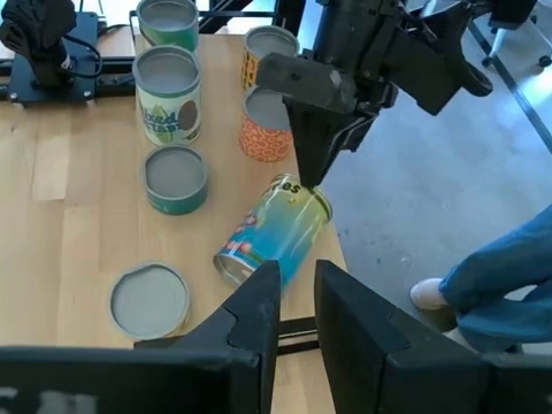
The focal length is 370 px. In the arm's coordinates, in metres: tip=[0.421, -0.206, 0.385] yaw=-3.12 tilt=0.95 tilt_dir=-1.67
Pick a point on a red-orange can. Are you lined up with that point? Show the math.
Red-orange can: at (265, 133)
Where the gripper would land if lowered vertically: (213, 412)
Error right in the image ~ 0.023 m
Error up in the image ~ 0.234 m
Image right, in the arm's axes = (cos(yaw), sin(yaw)) = (cos(-3.12), sin(-3.12)) = (-1.000, -0.022)
Image up, in the arm's axes = (-sin(yaw), cos(yaw)) = (0.022, -1.000)
Move = error right * image right + error up * image up = 0.023 * (-1.000, -0.022) + 0.234 * (0.022, -1.000) = (-0.018, -0.235) m
Goal = tip + move = (0.421, -0.206) + (-0.018, -0.235) = (0.403, -0.441) m
Length of the move = sqrt((-0.018)**2 + (-0.235)**2) = 0.236 m
Lined up (within 0.02 m)? 0.236 >= 0.02, so no
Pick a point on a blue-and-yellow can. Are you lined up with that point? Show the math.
Blue-and-yellow can: at (277, 230)
Where the gripper would land if lowered vertically: (213, 412)
Error right in the image ~ 0.032 m
Error up in the image ~ 0.115 m
Image right, in the arm's axes = (cos(yaw), sin(yaw)) = (cos(-3.12), sin(-3.12)) = (-1.000, -0.022)
Image up, in the arm's axes = (-sin(yaw), cos(yaw)) = (0.022, -1.000)
Move = error right * image right + error up * image up = 0.032 * (-1.000, -0.022) + 0.115 * (0.022, -1.000) = (-0.029, -0.116) m
Goal = tip + move = (0.421, -0.206) + (-0.029, -0.116) = (0.392, -0.322) m
Length of the move = sqrt((-0.029)**2 + (-0.116)**2) = 0.120 m
Lined up (within 0.02 m)? 0.120 >= 0.02, so no
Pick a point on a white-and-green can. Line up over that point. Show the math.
White-and-green can: at (166, 69)
Where the gripper would land if lowered vertically: (213, 412)
Error right in the image ~ -0.080 m
Error up in the image ~ 0.268 m
Image right, in the arm's axes = (cos(yaw), sin(yaw)) = (cos(-3.12), sin(-3.12)) = (-1.000, -0.022)
Image up, in the arm's axes = (-sin(yaw), cos(yaw)) = (0.022, -1.000)
Move = error right * image right + error up * image up = -0.080 * (-1.000, -0.022) + 0.268 * (0.022, -1.000) = (0.086, -0.266) m
Goal = tip + move = (0.421, -0.206) + (0.086, -0.266) = (0.507, -0.472) m
Length of the move = sqrt(0.086**2 + (-0.266)**2) = 0.280 m
Lined up before the move (within 0.02 m)? 0.280 >= 0.02, so no
